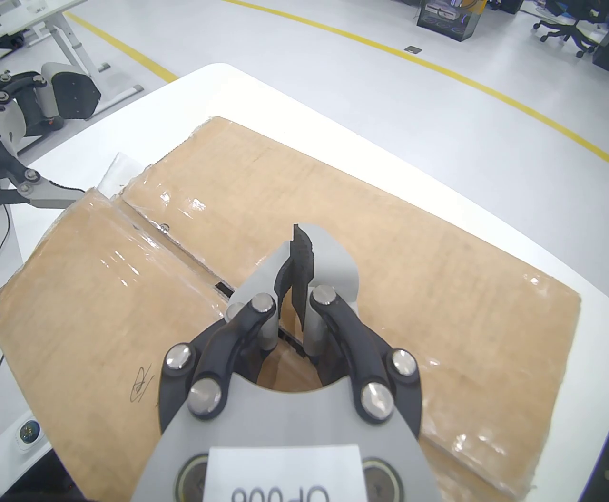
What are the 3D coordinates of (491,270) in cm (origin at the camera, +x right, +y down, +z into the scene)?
(11.7, 1.6, 13.0)

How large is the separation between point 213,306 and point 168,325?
0.086 feet

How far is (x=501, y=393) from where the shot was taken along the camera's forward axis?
0.101 metres

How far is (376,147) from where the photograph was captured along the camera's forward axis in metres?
0.407

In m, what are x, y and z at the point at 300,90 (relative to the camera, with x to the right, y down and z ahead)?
(0.034, -1.052, 1.531)

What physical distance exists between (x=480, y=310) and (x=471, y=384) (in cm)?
3.9

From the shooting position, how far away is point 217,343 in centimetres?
6.9

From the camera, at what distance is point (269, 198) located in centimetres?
16.6

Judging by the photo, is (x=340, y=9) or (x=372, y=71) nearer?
(x=372, y=71)

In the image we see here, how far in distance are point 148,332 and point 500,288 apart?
20.1cm

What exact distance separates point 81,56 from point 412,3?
10.001 ft

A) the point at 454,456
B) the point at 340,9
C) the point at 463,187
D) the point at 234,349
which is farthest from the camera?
the point at 340,9

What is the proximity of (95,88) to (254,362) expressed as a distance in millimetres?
294

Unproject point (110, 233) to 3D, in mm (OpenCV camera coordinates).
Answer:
(-128, -7, 153)

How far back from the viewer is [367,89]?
1509 millimetres

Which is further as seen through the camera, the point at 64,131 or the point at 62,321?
the point at 64,131

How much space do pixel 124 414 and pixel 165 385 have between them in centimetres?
8.0

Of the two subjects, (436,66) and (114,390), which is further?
(436,66)

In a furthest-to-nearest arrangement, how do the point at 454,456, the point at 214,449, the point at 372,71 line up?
the point at 372,71 → the point at 454,456 → the point at 214,449

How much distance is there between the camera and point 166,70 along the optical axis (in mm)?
1727

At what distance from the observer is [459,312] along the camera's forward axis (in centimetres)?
12.1

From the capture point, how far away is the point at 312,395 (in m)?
0.059

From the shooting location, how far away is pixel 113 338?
0.404 feet
